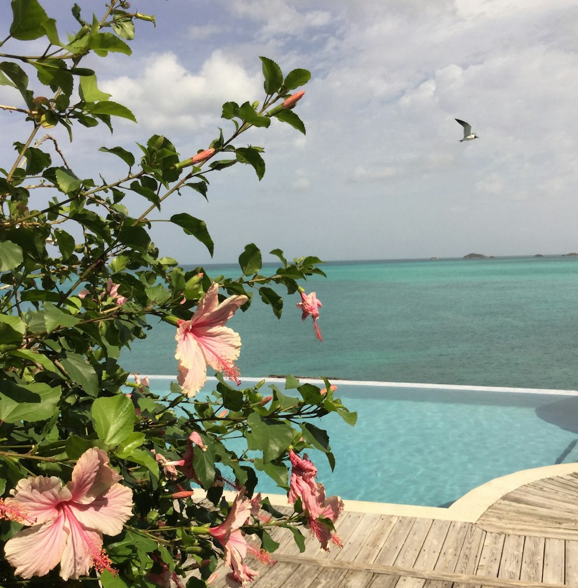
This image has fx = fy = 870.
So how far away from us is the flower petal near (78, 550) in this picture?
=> approx. 0.785 m
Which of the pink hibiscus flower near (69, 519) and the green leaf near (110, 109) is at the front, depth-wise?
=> the pink hibiscus flower
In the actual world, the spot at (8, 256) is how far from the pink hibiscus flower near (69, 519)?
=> approx. 0.265 m
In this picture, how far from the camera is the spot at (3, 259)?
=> approx. 0.863 m
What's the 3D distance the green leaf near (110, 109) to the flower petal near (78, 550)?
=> approx. 0.446 m
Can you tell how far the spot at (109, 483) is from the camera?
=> approx. 0.775 m
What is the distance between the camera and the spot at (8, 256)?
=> approx. 0.867 m
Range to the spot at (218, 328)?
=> approx. 0.899 m
